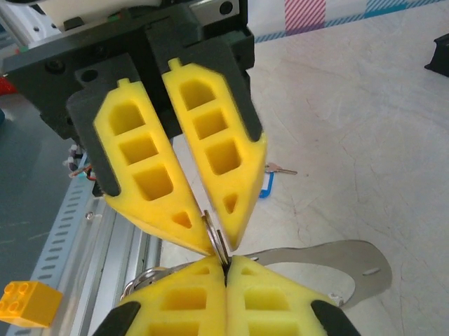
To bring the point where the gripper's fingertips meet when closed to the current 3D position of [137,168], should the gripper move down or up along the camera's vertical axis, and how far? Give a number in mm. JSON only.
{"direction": "up", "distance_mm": 35}

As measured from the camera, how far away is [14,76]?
0.322 feet

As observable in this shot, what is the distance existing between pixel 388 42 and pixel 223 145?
533 mm

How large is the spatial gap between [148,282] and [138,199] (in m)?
0.223

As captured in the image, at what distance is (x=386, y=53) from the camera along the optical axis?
46.0cm

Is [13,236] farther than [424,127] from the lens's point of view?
Yes

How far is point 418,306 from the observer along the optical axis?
219 millimetres

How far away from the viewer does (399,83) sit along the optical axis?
40.2 centimetres

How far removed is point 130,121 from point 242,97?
4.1 centimetres

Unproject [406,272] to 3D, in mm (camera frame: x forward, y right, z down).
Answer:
(236, 160, 90)

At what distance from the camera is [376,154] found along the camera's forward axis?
0.326 metres

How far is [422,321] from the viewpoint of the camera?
21.2 centimetres

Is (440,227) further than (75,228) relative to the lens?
No

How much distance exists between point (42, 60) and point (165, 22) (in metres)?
0.047

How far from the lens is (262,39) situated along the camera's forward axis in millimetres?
635

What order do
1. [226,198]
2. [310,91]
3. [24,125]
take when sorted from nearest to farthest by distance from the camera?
[226,198]
[310,91]
[24,125]

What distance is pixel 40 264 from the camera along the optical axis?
322mm

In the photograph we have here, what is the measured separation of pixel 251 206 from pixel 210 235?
0.018 metres

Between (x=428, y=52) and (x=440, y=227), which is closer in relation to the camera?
(x=440, y=227)

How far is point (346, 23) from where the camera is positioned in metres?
0.557

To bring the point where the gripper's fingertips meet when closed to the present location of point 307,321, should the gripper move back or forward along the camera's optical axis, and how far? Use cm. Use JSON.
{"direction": "back", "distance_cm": 3.6}

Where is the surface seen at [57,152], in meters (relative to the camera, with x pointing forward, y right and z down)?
(0.468, -0.279, -0.029)

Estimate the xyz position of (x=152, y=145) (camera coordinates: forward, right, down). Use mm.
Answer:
(95, -24, -8)

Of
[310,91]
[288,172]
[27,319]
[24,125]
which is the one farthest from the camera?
[24,125]

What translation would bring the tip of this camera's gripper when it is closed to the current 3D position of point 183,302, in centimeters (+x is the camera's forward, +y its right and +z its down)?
(-2.0, -1.1, 0.0)

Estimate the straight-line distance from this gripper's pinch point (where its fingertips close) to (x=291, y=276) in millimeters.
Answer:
186

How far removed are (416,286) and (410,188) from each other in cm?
10.5
